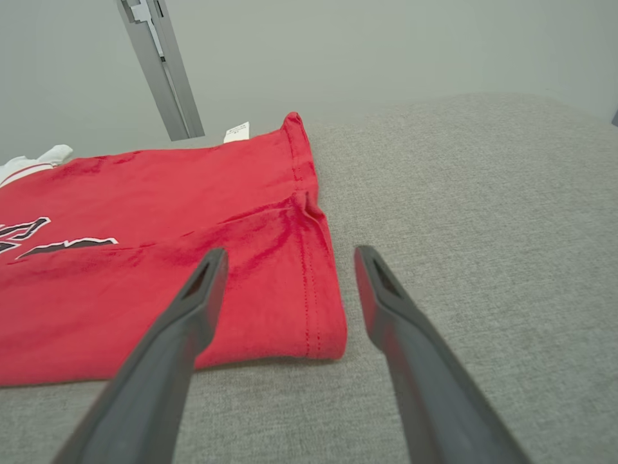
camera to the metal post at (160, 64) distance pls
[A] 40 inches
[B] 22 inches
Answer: B
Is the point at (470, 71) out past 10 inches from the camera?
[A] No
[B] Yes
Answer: B
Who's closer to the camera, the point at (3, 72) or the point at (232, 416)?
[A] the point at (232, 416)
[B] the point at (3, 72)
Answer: A
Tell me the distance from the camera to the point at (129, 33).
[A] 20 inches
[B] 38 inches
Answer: A
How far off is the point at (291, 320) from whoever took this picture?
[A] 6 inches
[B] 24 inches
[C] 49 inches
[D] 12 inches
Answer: A
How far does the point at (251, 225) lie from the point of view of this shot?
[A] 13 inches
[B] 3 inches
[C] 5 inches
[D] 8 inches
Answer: D
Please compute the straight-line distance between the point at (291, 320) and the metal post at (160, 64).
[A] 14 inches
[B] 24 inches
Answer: B
